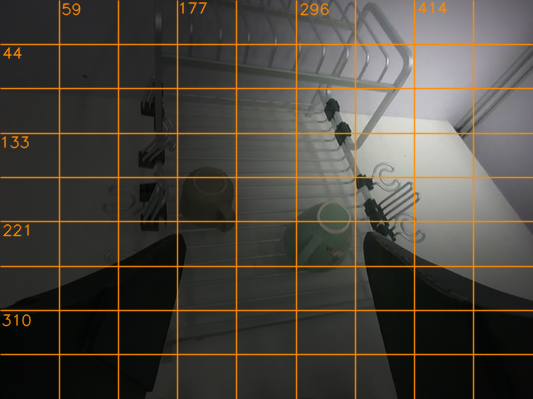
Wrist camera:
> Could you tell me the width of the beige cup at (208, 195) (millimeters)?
I'd say 62 millimeters.
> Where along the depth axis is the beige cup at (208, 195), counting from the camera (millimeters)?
375 millimeters or so.
